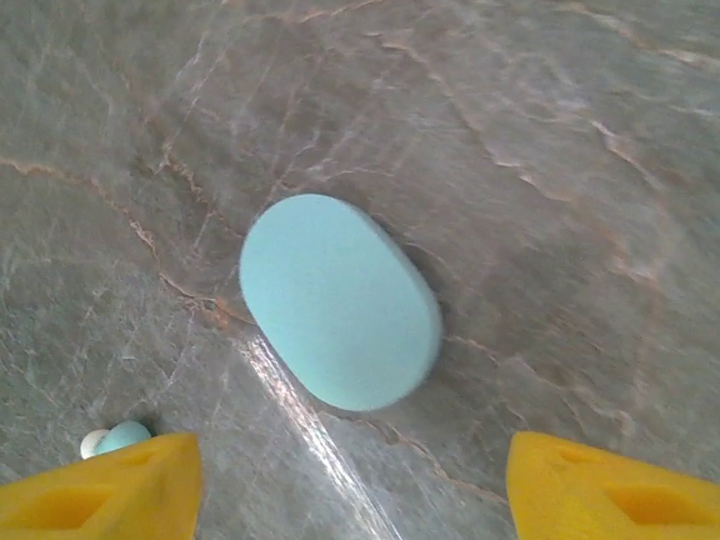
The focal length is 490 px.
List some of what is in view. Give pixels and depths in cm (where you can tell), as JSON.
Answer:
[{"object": "case", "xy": [339, 299], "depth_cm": 12.1}, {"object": "earbud", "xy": [116, 439]}]

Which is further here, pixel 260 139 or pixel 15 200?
pixel 15 200

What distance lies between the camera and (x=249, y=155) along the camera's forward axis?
15.9cm

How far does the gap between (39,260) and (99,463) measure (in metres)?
0.145

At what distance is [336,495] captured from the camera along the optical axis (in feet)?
0.481

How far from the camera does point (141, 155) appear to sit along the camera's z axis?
0.173 m

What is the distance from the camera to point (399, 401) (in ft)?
0.463

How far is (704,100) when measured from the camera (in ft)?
0.390

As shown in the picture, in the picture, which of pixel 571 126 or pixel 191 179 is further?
pixel 191 179

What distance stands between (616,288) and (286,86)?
0.370 ft

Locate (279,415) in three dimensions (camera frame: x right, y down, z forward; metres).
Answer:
(-0.025, 0.046, 0.153)

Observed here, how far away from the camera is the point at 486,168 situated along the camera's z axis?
0.443 ft

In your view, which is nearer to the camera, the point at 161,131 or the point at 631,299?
the point at 631,299

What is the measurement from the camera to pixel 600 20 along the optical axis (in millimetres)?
127

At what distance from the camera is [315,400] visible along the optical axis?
15.0 centimetres

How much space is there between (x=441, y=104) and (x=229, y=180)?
0.072 meters

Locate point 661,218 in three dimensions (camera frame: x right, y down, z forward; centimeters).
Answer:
(7.5, -1.3, 12.1)

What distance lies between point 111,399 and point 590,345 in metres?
0.160
